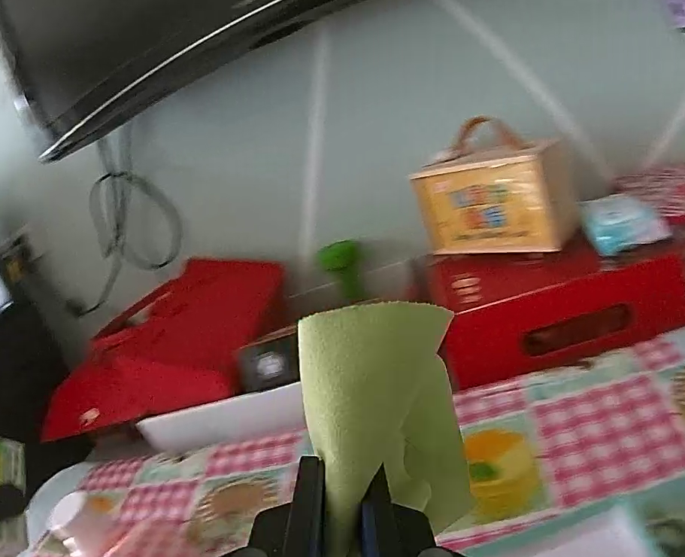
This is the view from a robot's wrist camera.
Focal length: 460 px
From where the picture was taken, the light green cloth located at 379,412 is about 10.5 centimeters away.
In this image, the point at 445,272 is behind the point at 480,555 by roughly 39.3 centimeters.
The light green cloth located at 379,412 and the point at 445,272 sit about 55.4 centimeters from each other.
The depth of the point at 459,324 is 51.4 centimeters.
